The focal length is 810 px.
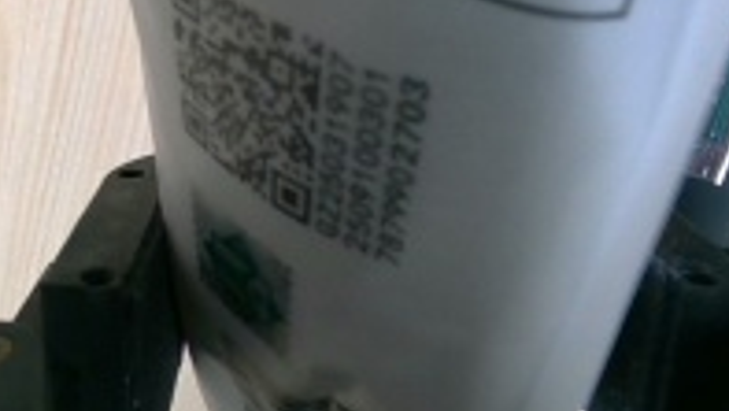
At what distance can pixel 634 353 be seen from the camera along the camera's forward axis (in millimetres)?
83

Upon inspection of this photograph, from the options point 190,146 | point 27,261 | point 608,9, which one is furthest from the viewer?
point 27,261

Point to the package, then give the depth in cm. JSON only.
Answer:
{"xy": [397, 90], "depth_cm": 5.7}

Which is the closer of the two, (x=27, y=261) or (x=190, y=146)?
(x=190, y=146)

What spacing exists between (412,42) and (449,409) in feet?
0.119

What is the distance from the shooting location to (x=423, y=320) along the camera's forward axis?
0.228 ft

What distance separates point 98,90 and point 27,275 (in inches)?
2.76

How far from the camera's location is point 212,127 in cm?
6.8

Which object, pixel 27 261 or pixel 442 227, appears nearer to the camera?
pixel 442 227

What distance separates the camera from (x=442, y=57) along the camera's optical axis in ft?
0.176

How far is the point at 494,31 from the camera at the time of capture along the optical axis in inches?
2.03

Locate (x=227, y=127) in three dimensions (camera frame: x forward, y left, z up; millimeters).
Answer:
(67, 12, 7)

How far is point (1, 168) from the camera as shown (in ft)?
0.789

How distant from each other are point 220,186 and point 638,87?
1.44 inches

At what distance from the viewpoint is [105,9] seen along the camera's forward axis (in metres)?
0.269

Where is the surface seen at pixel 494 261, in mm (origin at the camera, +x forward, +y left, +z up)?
(63, -10, -4)

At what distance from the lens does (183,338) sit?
0.308 ft

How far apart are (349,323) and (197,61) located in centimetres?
2.7
